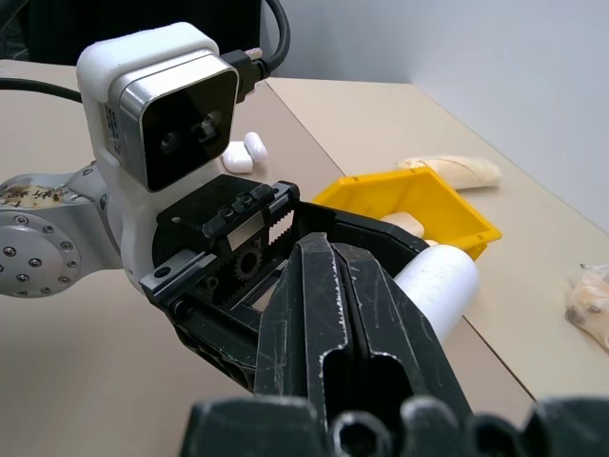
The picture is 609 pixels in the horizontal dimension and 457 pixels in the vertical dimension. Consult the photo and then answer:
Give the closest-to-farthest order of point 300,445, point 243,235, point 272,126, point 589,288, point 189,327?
point 300,445 < point 189,327 < point 243,235 < point 589,288 < point 272,126

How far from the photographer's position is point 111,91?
114mm

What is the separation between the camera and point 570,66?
0.56 meters

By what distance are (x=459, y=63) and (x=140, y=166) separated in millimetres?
749

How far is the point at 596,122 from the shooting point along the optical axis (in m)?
0.55

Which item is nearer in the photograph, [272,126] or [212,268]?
[212,268]

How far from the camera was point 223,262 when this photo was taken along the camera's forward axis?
144mm

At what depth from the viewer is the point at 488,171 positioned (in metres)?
0.57

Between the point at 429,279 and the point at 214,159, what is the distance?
97mm

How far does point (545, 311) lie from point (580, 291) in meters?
0.04

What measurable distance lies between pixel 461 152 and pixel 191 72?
0.62 meters

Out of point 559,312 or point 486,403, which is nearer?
point 486,403

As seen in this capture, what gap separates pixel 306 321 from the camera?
6.0 cm

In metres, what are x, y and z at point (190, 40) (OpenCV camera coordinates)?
(-0.038, -0.064, 0.128)

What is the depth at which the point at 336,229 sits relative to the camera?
0.16 metres

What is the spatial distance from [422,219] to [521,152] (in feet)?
1.10

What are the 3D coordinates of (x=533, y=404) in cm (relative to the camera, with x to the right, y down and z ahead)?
(19.9, 15.1, 31.5)

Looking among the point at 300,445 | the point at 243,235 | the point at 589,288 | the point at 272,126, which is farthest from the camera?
the point at 272,126

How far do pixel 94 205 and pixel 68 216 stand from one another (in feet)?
0.05

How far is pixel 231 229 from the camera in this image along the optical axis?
0.472 ft

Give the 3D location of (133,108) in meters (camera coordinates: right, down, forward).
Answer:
(-0.049, -0.035, 0.110)

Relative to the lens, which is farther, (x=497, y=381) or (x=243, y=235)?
(x=497, y=381)

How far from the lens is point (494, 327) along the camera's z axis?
0.37 meters
